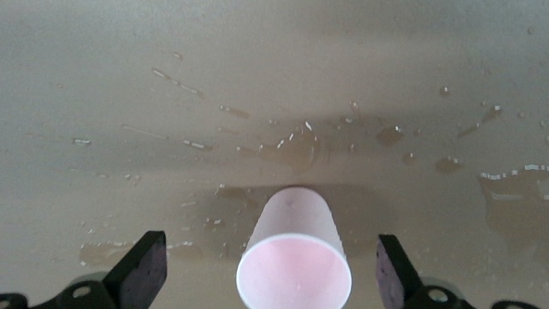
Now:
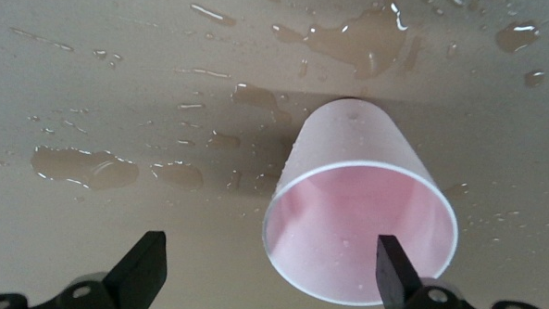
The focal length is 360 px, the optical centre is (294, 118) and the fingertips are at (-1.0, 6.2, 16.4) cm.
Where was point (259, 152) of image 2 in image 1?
[239, 229]
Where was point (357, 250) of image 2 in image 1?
[305, 291]
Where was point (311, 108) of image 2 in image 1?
[269, 195]
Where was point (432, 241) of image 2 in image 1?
[335, 291]
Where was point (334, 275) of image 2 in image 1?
out of view
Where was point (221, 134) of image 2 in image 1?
[211, 220]
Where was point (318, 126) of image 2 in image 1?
[269, 210]
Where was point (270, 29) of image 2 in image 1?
[235, 150]
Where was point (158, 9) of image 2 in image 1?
[162, 146]
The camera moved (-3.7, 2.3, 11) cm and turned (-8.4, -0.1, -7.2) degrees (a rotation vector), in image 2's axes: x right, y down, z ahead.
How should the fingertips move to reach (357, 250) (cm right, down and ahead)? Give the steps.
Same point in image 1: (305, 291)
Lens distortion: small
With the camera's turn undone = (305, 291) rotated by (8.4, 0.1, 7.2) degrees = (288, 230)
Disparity in x = 288 - 357 = -69 px
Pixels from centre = 288 - 294 = -6 px
Depth = (focal length * move right - pixels from centre * move ahead) / disparity = (360 * (-3.7) - (-6) * 11) / (-69) = (-1332 - (-66)) / (-69) = -1266 / (-69) = 18.3 cm
Right of the camera = (x - centre x) * depth / focal length = (357 - 294) * 18.3 / 360 = 3.2 cm
Down from the camera = (y - centre y) * depth / focal length = (250 - 118) * 18.3 / 360 = 6.7 cm
From the fingertips = (right, down, depth) - fingertips = (3.2, 6.7, 18.3) - (-1.0, 6.2, 16.4) = (4.2, 0.5, 1.9) cm
Is that point where the fingertips would close? no
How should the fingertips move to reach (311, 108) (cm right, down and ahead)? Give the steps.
Same point in image 1: (269, 195)
Lens distortion: small
With the camera's turn undone = (269, 195) rotated by (8.4, 0.1, 7.2) degrees = (264, 138)
Disparity in x = 264 - 311 = -47 px
Pixels from centre = 264 - 294 = -30 px
Depth = (focal length * move right - pixels from centre * move ahead) / disparity = (360 * (-3.7) - (-30) * 11) / (-47) = (-1332 - (-330)) / (-47) = -1002 / (-47) = 21.3 cm
Right of the camera = (x - centre x) * depth / focal length = (311 - 294) * 21.3 / 360 = 1.0 cm
Down from the camera = (y - centre y) * depth / focal length = (108 - 118) * 21.3 / 360 = -0.6 cm
From the fingertips = (right, down, depth) - fingertips = (1.0, -0.6, 21.3) - (-1.0, 6.2, 16.4) = (2.0, -6.8, 4.9) cm
Is that point where the fingertips would close? no
